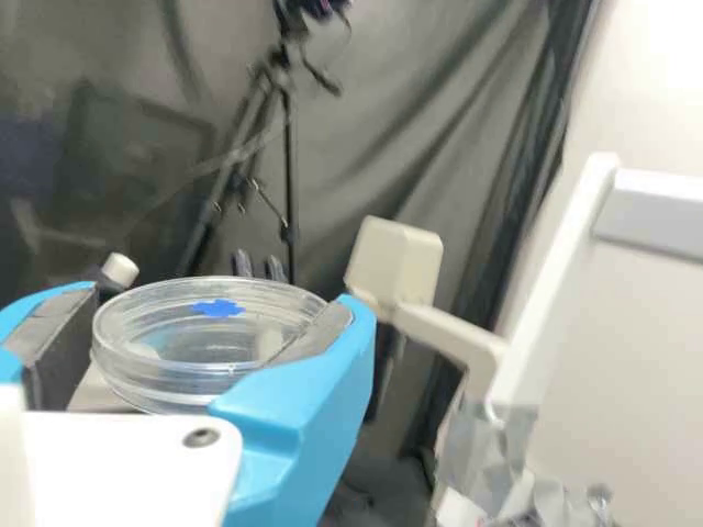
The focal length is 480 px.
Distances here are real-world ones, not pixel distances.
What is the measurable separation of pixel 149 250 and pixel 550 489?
0.696 metres

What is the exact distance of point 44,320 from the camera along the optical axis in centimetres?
9.9

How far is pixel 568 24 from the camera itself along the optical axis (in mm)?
1014

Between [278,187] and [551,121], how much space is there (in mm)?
603

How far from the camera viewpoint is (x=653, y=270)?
881mm

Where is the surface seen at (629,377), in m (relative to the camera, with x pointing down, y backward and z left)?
(0.210, -0.889, -0.503)

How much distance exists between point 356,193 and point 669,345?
2.068ft

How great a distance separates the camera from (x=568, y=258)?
328 mm

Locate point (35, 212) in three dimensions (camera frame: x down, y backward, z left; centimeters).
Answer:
(-7.5, -71.6, 47.3)

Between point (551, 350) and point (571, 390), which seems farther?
point (571, 390)

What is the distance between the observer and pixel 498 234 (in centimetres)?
105.6

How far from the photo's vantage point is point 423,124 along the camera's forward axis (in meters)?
0.983

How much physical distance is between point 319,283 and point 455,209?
1.131ft

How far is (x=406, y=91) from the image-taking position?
3.115 feet

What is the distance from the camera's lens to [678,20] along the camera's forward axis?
897 mm

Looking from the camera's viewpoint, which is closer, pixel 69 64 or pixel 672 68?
pixel 69 64
